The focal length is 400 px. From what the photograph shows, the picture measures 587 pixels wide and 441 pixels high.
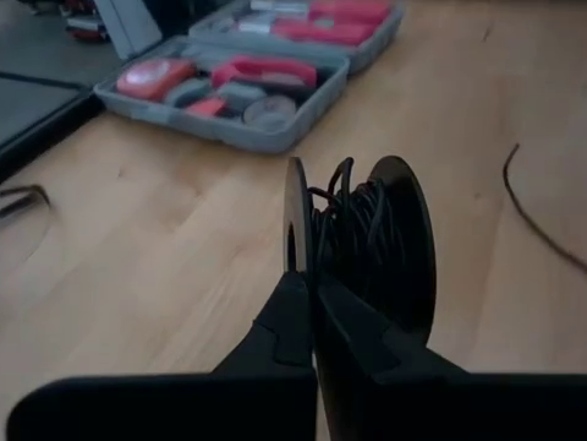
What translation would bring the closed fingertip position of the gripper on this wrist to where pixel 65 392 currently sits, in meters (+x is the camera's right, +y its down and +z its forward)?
(-0.026, -0.004, -0.075)

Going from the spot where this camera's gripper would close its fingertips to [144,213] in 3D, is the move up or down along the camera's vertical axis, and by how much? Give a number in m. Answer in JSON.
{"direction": "up", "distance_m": 0.024}

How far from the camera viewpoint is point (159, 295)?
0.686ft

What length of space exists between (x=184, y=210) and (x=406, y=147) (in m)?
0.158

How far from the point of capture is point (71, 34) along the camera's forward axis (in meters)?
2.833

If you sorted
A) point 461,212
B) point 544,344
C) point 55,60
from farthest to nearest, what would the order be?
point 55,60 → point 461,212 → point 544,344

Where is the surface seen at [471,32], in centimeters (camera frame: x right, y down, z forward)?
(17.5, -18.5, 39.7)

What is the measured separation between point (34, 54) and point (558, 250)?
131.12 inches

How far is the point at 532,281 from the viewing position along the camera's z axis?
0.642 feet

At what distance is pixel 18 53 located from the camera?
271.1 centimetres

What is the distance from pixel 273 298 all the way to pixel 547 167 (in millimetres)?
236

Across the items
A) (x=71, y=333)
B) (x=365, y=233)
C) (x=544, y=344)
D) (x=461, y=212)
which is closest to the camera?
(x=365, y=233)

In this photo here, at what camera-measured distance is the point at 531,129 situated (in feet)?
0.919

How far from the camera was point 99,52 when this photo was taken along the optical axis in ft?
8.375

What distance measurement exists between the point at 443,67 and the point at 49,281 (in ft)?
1.138

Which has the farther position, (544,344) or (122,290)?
(122,290)

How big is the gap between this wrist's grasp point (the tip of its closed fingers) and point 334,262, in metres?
0.022

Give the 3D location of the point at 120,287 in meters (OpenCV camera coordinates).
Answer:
(-0.096, 0.037, 0.215)

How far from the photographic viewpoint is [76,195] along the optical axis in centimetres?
27.8

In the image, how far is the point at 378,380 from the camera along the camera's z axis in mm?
58

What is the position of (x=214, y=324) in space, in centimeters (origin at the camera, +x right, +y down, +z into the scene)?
(-3.9, 5.1, 19.4)

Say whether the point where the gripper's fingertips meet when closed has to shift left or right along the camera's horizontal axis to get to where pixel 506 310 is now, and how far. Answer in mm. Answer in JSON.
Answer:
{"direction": "right", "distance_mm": 93}

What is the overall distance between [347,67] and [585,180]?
0.183 metres

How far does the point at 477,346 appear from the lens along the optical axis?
0.175 m

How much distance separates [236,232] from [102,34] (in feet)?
9.824

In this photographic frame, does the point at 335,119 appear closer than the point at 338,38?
Yes

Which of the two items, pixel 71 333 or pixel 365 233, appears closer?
pixel 365 233
